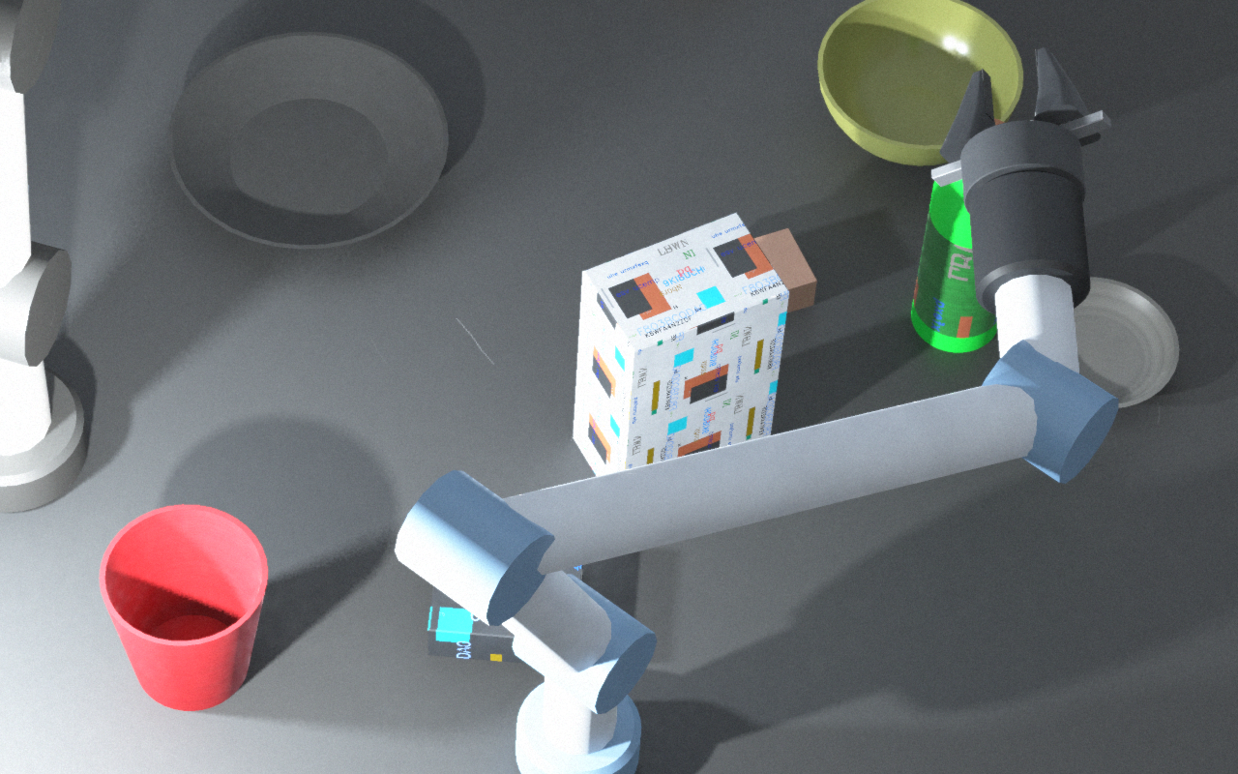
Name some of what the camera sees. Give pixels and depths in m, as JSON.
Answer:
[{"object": "box", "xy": [678, 348], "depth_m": 2.062}, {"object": "bowl", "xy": [912, 73], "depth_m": 2.374}]

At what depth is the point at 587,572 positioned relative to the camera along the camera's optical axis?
7.060 feet

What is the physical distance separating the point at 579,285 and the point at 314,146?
19.3 cm

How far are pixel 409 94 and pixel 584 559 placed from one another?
61.1 centimetres

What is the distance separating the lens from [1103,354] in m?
2.253

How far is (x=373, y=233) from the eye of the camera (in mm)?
2257

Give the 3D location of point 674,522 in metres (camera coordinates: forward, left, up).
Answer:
(1.804, -0.027, -0.065)

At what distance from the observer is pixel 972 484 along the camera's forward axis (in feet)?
7.214

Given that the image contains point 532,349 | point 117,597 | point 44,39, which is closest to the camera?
point 44,39

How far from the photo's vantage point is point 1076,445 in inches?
74.46

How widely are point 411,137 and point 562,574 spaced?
519 mm

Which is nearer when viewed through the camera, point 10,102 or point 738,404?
point 10,102

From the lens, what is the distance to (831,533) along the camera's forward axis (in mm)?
2174

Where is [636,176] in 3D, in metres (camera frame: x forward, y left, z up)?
(2.323, -0.011, 0.130)

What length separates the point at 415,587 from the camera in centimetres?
214.1

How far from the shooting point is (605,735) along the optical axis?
6.681 ft

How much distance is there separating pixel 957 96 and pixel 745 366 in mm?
338

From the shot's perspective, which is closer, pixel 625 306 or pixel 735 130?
pixel 625 306
